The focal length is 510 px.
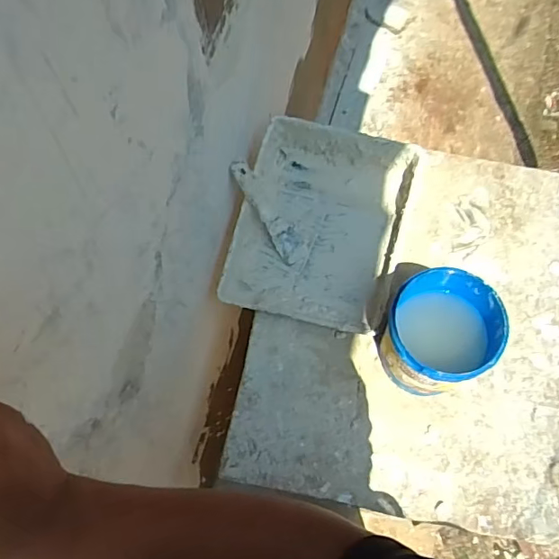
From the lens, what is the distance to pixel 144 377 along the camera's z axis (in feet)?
2.322

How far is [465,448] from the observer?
0.775 metres

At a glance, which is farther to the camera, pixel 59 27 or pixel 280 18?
pixel 280 18

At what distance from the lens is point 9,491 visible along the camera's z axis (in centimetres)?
25.1

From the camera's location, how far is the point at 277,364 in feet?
2.732

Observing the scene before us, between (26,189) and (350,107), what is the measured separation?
1.546 m

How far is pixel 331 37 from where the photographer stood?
171.7 cm

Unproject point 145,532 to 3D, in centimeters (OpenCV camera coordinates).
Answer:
(-7.8, 14.9, 28.7)

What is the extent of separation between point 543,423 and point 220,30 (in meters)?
0.788

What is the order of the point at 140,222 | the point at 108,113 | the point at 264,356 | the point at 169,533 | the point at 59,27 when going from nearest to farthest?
the point at 169,533, the point at 59,27, the point at 108,113, the point at 140,222, the point at 264,356

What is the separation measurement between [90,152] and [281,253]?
0.447 meters

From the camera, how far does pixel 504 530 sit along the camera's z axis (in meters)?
0.721

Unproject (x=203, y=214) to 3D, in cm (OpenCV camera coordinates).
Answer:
(-11.5, -9.5, 82.0)

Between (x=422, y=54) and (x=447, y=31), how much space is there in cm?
16.4

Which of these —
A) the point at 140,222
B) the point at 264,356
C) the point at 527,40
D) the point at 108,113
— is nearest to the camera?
the point at 108,113

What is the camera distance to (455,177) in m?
1.003

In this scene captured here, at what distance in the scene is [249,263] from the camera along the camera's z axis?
2.977 ft

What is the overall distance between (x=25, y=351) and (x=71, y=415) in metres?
0.120

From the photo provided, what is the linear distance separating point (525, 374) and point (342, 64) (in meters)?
1.360

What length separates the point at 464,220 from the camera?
37.76 inches

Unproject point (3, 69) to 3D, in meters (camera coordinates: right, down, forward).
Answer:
(-0.183, -0.137, 0.375)

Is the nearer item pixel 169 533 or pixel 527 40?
pixel 169 533

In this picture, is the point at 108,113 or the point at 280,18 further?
the point at 280,18
